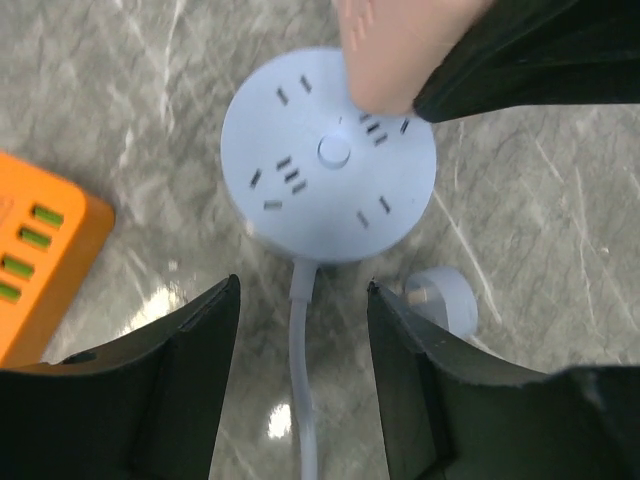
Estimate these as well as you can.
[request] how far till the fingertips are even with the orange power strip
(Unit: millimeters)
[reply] Around 18 mm.
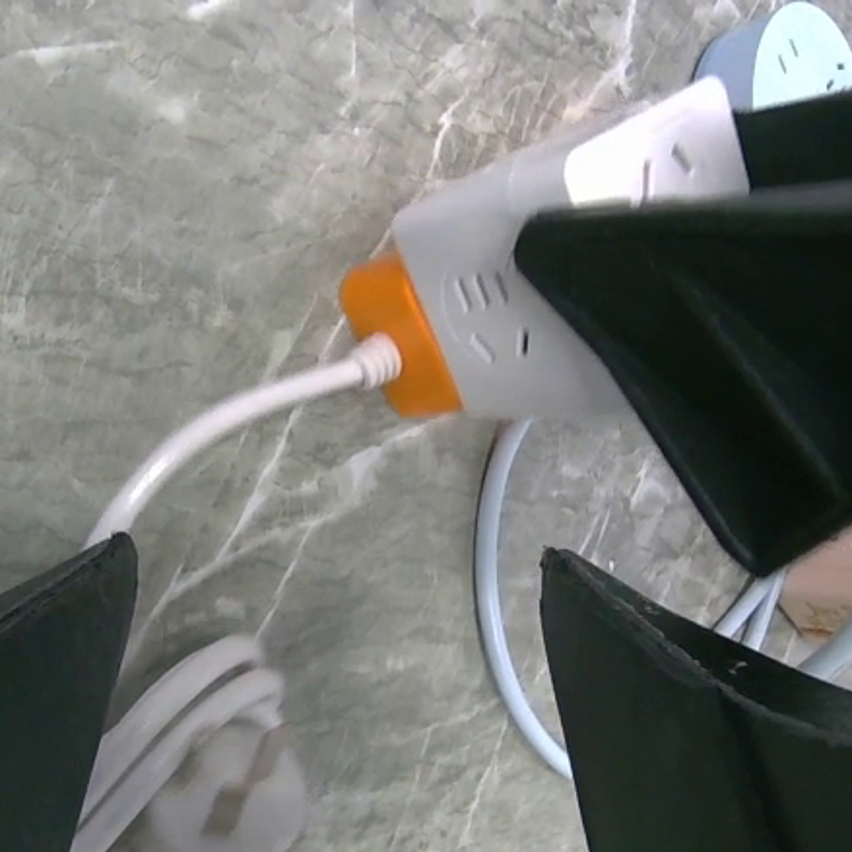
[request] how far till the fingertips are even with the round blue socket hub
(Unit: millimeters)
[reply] Around 244 mm.
